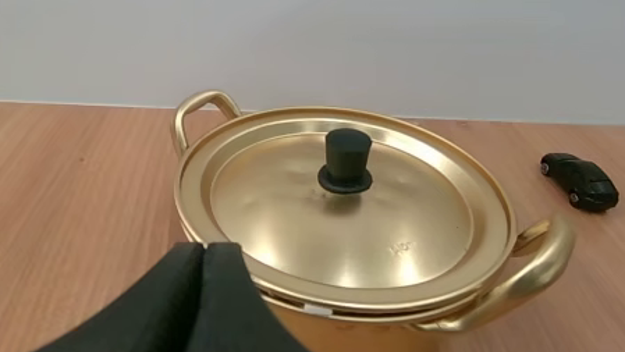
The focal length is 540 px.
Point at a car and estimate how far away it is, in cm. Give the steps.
Pixel: (592, 192)
Edge pixels: (555, 153), (607, 209)
Span in the image = √((607 − 555)² + (209 − 153)²) = 76 px
Actual span ≈ 5.9 cm
Depth = focal length × actual span ÷ span in the image = 540 × 5.9 ÷ 76 = 41.9 cm
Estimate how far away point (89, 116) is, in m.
0.49
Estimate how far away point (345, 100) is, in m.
0.51
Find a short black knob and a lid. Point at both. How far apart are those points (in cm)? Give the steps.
Short black knob: at (347, 145), depth ≈ 26.4 cm
Lid: at (357, 213), depth ≈ 25.6 cm
Difference in the image plane ≈ 3.2 cm
Depth difference = 26.4 − 25.6 = 0.8 cm
Distance = √(difference in the image plane² + depth difference²) = √(3.2² + 0.8²) = 3.3 cm
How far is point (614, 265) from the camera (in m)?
0.34
